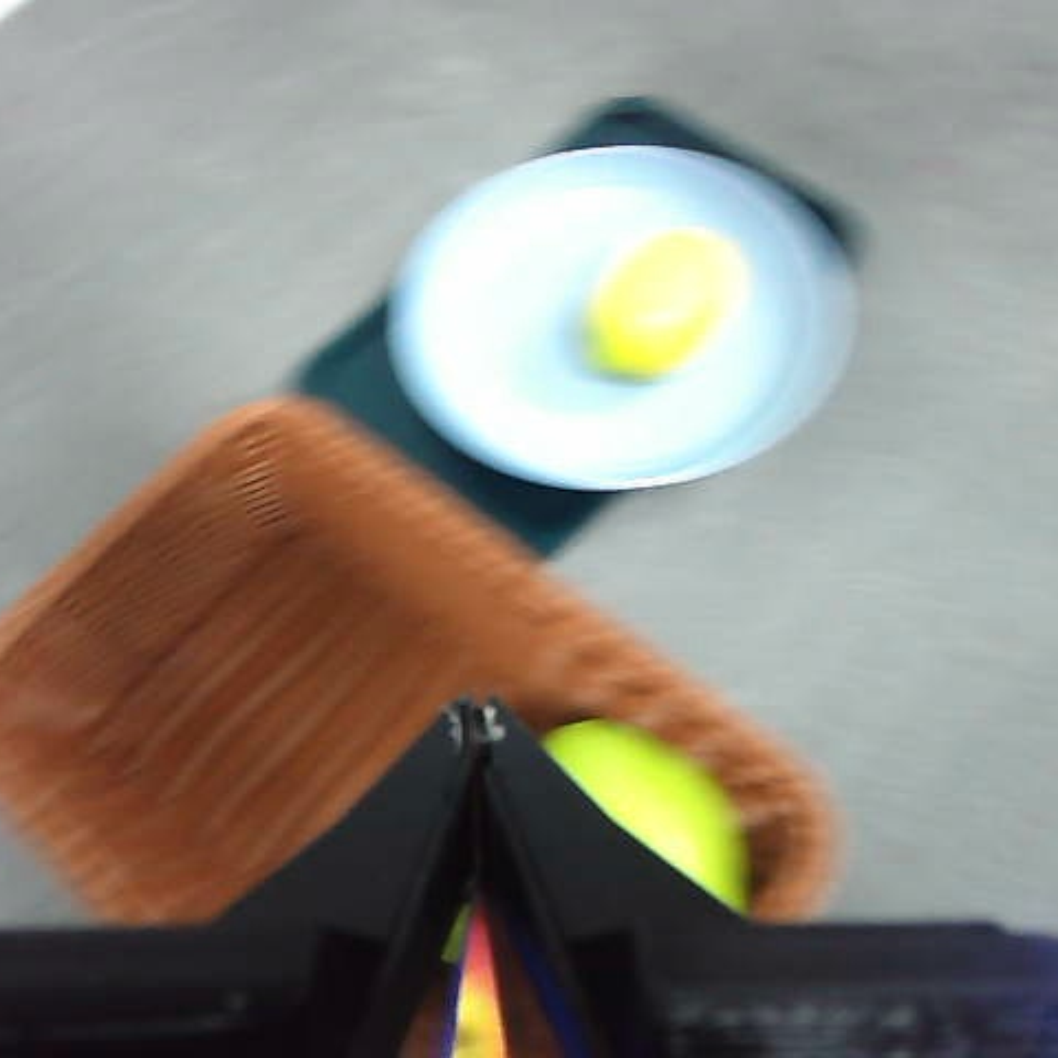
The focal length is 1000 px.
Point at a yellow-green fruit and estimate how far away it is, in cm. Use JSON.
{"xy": [657, 307], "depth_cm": 44.0}
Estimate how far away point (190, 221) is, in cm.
56.5
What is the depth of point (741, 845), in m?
0.36
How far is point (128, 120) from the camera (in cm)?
60.4
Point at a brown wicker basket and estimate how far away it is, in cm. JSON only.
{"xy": [197, 693], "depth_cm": 43.3}
